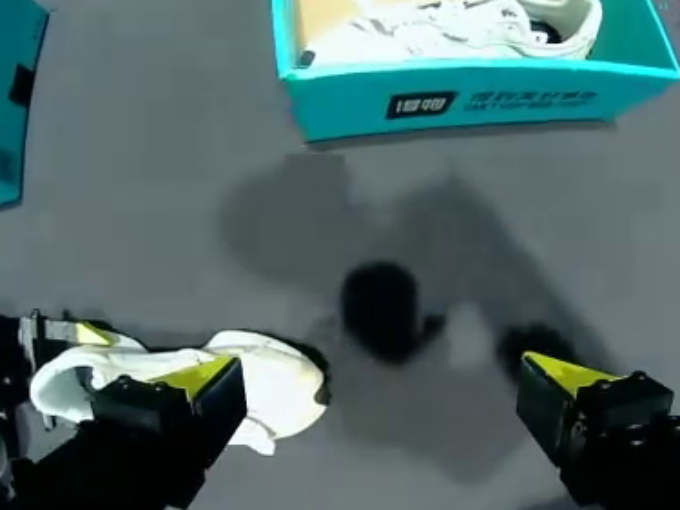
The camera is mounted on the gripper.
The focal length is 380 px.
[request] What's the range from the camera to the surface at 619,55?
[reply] approx. 303 millimetres
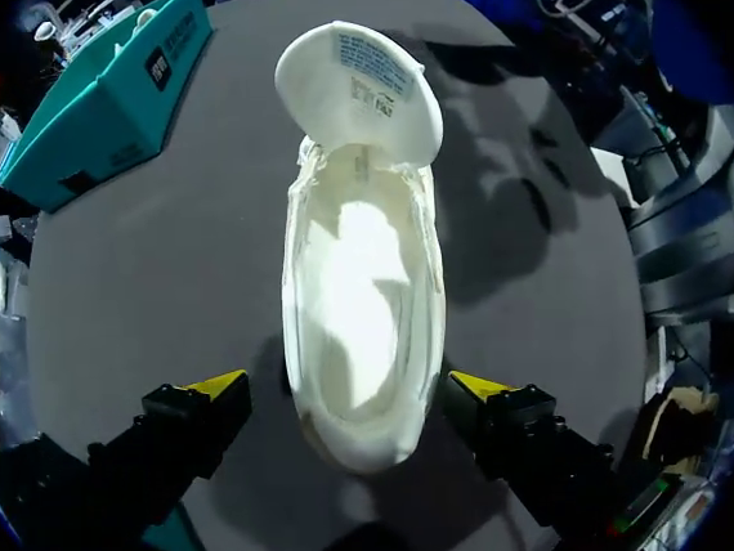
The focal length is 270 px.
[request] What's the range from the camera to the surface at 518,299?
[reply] approx. 221 millimetres
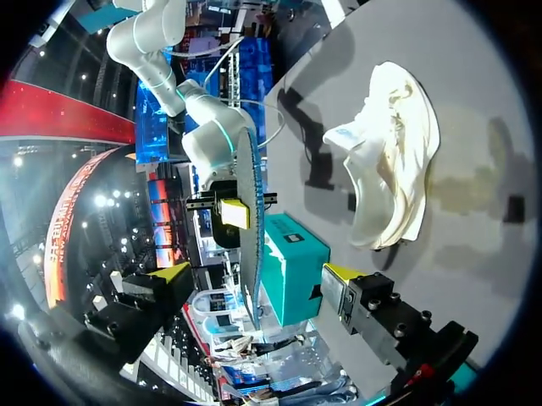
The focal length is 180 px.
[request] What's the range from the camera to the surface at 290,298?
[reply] approx. 475 millimetres
